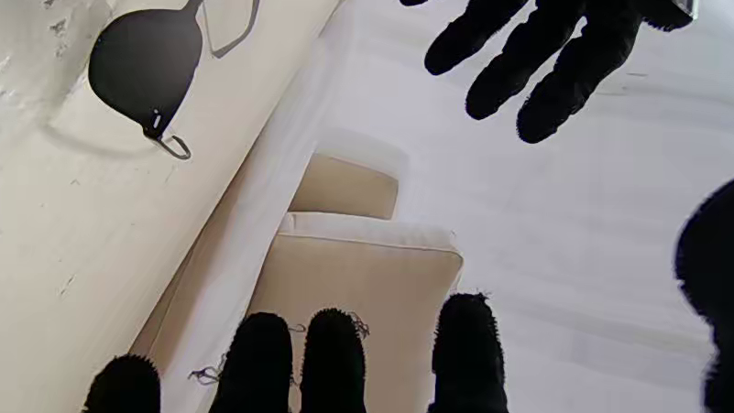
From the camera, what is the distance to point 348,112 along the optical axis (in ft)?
2.22

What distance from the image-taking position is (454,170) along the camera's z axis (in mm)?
659

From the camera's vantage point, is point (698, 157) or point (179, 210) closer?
point (179, 210)

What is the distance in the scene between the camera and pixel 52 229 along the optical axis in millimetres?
264

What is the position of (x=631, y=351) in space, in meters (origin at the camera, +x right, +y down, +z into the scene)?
(0.295, 0.162, 0.563)

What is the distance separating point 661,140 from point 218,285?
60.1 cm

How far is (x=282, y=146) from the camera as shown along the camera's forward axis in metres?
0.62

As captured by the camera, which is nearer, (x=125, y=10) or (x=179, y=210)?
(x=125, y=10)

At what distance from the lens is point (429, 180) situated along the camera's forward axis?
25.35 inches

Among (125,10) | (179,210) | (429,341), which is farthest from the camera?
(429,341)

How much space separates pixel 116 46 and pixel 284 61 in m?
0.33

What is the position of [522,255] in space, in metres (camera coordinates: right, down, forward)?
(0.188, 0.060, 0.612)

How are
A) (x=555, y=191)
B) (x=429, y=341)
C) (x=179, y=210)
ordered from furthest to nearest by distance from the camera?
(x=555, y=191)
(x=429, y=341)
(x=179, y=210)

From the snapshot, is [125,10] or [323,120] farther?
[323,120]

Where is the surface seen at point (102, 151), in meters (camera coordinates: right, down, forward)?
(-0.152, -0.032, 0.283)

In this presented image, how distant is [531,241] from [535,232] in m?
0.01

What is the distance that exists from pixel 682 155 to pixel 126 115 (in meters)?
0.68

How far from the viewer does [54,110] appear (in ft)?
0.77

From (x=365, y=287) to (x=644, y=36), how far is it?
0.59 m

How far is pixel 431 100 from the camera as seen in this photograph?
71.3 cm

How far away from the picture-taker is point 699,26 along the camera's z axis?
2.600ft

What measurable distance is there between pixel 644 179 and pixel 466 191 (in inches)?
9.19

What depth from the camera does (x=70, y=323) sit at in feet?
1.02
